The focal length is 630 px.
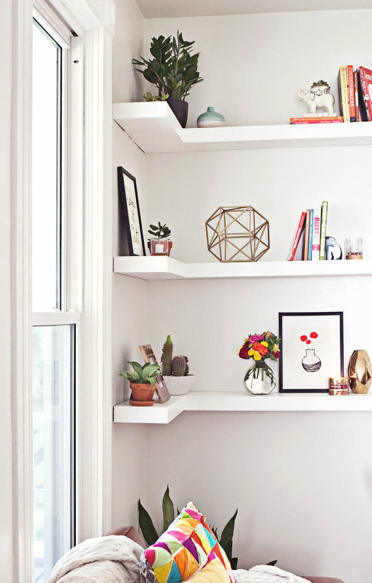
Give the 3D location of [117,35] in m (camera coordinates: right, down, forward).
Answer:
(-0.27, -1.02, 2.58)

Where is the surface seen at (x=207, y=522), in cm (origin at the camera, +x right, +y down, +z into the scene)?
(10, 112, 303)

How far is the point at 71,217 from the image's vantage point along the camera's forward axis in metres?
2.22

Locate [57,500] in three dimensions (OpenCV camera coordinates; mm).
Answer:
(-411, 667, 2008)

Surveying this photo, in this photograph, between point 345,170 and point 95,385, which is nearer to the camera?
point 95,385

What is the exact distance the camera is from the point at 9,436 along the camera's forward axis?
4.89 ft

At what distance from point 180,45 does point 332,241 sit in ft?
3.56

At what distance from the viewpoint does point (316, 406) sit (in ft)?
9.07

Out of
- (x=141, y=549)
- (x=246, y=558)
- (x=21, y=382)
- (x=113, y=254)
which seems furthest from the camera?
(x=246, y=558)

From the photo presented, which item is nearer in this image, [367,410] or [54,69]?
[54,69]

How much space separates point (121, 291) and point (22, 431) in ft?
3.65

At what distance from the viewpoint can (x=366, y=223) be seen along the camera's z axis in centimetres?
298

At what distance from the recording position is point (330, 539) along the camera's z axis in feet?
9.60

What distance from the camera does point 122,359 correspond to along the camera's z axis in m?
2.58

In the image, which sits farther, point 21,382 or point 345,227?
point 345,227

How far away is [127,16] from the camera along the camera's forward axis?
276 centimetres

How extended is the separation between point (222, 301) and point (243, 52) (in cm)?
120

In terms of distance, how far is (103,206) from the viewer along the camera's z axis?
7.49 feet

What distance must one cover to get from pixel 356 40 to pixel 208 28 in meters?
0.70

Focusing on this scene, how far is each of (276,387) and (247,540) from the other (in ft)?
2.45

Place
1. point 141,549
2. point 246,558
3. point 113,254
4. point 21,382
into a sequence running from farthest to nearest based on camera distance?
1. point 246,558
2. point 113,254
3. point 141,549
4. point 21,382

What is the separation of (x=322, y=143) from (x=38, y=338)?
67.6 inches

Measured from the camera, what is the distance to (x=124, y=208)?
2.56 m
